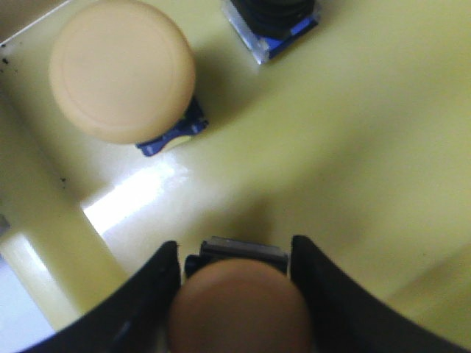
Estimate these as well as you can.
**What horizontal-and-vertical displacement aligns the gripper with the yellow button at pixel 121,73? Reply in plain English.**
3.3cm left and 6.0cm up in the tool frame.

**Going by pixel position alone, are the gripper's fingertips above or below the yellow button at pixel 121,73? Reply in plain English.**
The gripper's fingertips appear below the yellow button at pixel 121,73 in the image.

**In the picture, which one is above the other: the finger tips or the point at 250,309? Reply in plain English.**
The finger tips appear above the point at 250,309 in the picture.

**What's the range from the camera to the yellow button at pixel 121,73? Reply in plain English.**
It's 9.7cm away.

